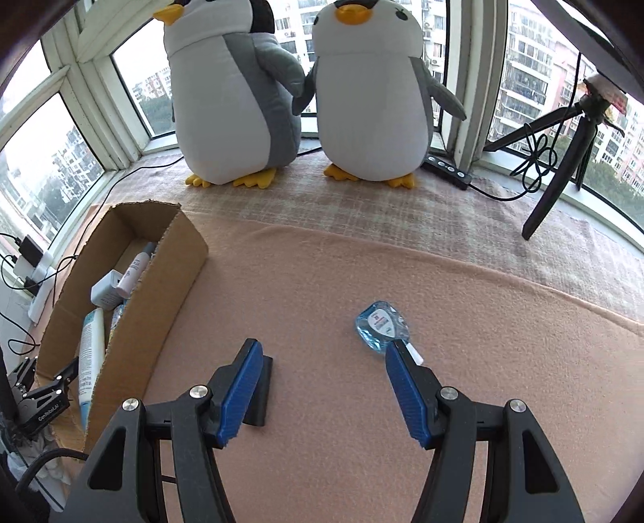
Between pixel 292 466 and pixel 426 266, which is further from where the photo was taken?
pixel 426 266

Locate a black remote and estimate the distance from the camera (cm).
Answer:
(447, 169), 25.1 cm

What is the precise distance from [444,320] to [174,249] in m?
0.227

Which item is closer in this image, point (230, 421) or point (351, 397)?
point (230, 421)

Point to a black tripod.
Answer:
(559, 169)

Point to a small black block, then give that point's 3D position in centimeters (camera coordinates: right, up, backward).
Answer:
(262, 396), at (-4.2, -8.0, -15.4)

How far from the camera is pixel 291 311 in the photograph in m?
0.196

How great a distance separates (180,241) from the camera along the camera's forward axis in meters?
0.187

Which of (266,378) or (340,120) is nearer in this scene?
(266,378)

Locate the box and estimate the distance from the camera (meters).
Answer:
(160,281), 0.173 meters

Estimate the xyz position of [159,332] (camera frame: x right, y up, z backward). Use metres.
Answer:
(-0.144, -0.046, -0.182)

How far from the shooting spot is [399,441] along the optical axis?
0.449 ft

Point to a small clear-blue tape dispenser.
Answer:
[380, 328]

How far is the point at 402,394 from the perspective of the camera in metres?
0.085

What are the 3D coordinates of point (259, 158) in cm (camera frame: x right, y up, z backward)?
(-7.5, 14.2, -25.9)

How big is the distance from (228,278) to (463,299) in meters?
0.207

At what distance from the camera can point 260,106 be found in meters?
0.212

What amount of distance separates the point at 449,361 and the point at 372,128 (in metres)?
0.210

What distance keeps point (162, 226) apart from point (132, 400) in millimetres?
219

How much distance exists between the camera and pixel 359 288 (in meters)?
0.198

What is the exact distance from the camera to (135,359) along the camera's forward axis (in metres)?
0.154

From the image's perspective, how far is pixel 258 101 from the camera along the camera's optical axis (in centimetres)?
20.8
